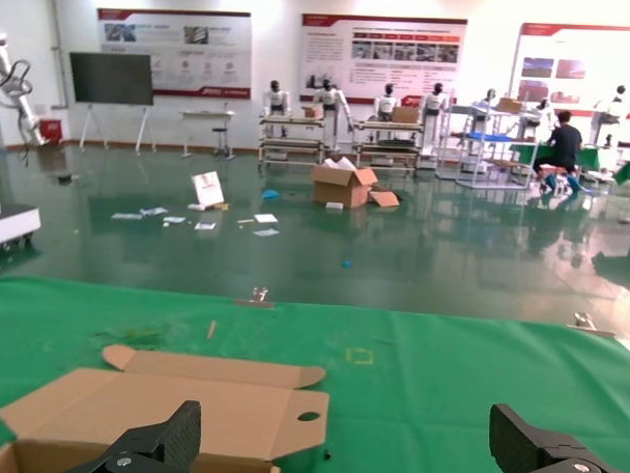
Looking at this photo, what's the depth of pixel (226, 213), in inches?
About 159.1 in.
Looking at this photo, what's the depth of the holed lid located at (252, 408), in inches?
About 18.1 in.
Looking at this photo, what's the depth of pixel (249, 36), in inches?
About 247.8 in.
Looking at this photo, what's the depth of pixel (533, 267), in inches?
About 128.4 in.
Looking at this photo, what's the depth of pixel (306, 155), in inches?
About 259.4 in.
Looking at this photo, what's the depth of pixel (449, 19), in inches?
About 238.2 in.
